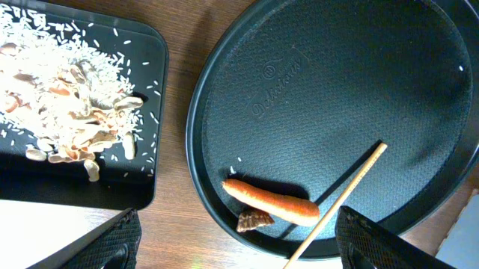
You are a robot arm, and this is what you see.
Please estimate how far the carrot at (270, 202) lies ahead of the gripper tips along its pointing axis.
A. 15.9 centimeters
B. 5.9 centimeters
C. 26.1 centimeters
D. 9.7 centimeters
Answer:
A
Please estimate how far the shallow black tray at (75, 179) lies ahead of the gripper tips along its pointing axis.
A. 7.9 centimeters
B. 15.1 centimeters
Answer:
B
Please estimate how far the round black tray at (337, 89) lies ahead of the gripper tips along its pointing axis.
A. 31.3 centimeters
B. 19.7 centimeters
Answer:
B
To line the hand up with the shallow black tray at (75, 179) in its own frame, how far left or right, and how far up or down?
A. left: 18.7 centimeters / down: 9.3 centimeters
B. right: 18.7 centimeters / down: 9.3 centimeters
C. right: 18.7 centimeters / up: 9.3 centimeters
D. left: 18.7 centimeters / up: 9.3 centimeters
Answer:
A
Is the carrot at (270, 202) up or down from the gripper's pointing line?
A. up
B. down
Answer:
B
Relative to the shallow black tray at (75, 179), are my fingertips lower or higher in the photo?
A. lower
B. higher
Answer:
A
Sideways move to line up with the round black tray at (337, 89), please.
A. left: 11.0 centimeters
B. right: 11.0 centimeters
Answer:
B
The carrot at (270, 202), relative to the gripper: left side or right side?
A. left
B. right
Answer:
B
